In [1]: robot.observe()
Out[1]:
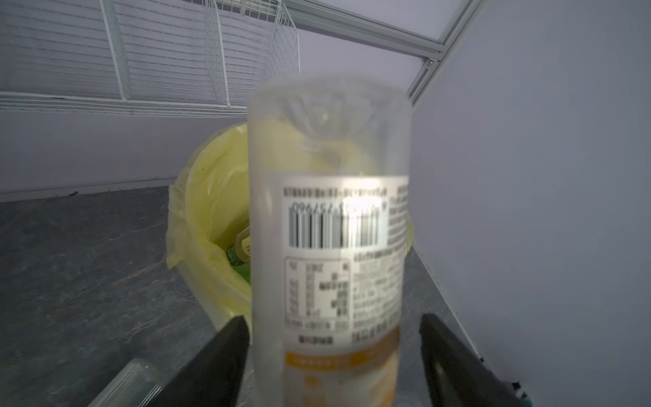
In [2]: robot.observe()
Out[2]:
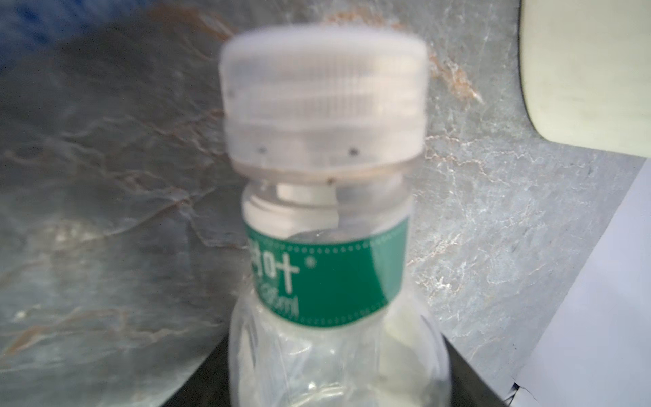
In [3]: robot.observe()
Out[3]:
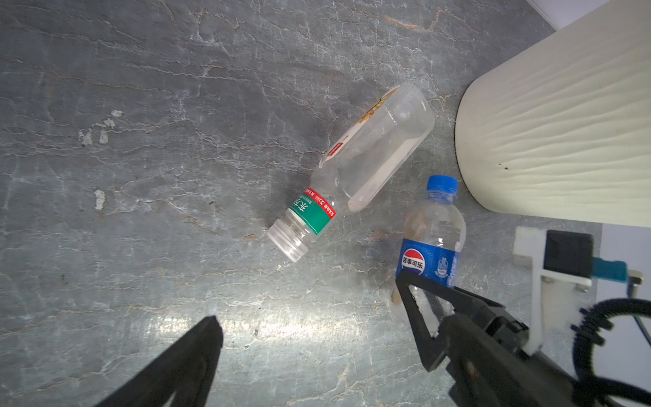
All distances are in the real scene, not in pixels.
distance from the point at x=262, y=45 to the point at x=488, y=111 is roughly 29.5 cm
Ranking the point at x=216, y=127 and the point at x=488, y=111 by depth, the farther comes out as the point at x=488, y=111.
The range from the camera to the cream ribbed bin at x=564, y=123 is 23.2 cm.
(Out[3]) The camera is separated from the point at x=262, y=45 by 24.1 cm.
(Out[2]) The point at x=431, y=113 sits 11.0 cm from the camera.
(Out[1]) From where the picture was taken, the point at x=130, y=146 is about 47.3 cm away.
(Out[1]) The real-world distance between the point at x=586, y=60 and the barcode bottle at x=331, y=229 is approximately 62.4 cm.
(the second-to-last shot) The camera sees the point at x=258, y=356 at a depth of 7.5 cm.
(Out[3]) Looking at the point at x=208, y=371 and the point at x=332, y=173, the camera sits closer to the point at x=208, y=371.
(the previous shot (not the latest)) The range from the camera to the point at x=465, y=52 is 10.9 cm.
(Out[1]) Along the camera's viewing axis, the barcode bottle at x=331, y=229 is 6.8 cm out.
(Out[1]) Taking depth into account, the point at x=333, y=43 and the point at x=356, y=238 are 53.7 cm apart.
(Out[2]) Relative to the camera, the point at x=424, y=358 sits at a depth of 7.2 cm.
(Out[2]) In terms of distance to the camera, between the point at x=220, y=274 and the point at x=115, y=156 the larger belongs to the point at x=220, y=274.
